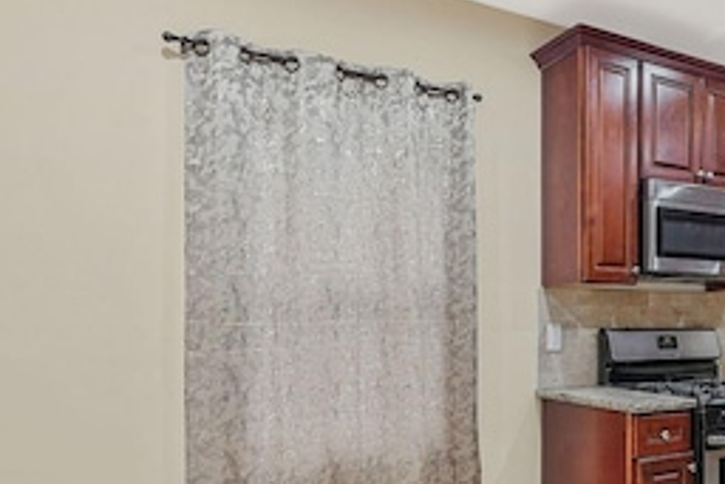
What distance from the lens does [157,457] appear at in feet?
7.99

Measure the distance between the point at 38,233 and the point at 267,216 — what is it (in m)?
0.69

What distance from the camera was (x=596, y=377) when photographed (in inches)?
120

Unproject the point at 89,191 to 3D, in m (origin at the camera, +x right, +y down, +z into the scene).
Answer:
(-0.83, -0.14, 2.49)

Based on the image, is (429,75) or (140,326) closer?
(140,326)

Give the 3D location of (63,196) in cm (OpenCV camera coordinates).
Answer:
(-90, -12, 246)

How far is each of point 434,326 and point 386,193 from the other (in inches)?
22.4

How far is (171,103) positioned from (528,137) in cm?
149

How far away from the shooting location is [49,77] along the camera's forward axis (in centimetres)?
249

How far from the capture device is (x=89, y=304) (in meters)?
2.44

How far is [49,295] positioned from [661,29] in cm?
276

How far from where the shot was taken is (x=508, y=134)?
3053 mm

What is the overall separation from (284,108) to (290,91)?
70 mm

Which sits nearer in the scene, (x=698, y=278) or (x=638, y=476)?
(x=638, y=476)

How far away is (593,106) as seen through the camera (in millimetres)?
2845

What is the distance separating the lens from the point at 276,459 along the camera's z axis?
246 centimetres

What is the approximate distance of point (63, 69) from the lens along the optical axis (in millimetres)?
2511

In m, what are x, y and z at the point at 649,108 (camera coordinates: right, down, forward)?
(1.34, -0.61, 2.93)

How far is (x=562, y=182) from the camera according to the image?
2.94 meters

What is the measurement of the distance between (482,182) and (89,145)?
4.85 ft

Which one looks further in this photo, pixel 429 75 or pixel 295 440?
pixel 429 75
